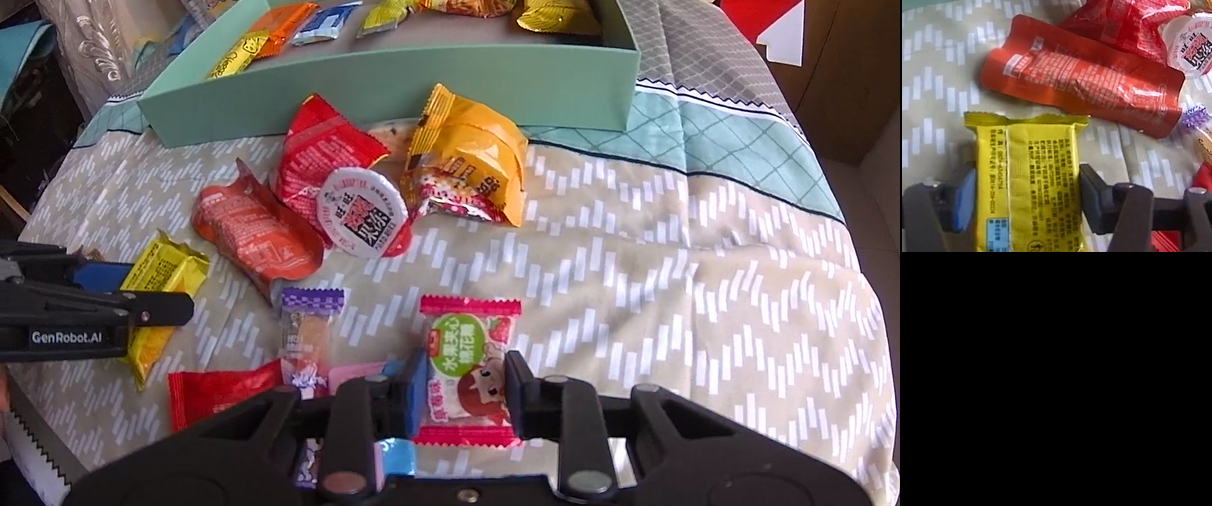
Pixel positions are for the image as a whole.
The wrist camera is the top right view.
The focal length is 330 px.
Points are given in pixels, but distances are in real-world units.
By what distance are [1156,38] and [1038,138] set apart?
10.6cm

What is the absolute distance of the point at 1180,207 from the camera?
0.325ft

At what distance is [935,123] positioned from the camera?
180 millimetres

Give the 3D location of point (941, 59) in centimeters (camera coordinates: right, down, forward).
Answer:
(-7.3, -4.2, 19.7)

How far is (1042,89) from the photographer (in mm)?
187

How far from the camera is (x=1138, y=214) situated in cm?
8.9

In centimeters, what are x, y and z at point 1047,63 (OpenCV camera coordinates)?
(-0.6, -3.7, 19.3)

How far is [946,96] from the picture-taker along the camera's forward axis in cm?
18.8

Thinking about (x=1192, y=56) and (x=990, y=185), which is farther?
(x=1192, y=56)

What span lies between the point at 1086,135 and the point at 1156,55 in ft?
0.229

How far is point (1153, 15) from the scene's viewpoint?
195 millimetres

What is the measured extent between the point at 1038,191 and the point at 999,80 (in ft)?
0.248

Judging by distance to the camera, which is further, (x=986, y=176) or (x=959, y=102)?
(x=959, y=102)

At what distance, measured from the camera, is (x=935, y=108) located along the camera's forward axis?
18.4 cm

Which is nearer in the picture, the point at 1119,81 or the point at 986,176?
the point at 986,176

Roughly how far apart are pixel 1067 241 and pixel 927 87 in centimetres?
12.2

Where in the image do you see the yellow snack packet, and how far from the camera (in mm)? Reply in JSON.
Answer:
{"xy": [1030, 191], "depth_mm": 142}

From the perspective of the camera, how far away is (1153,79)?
20.8 cm
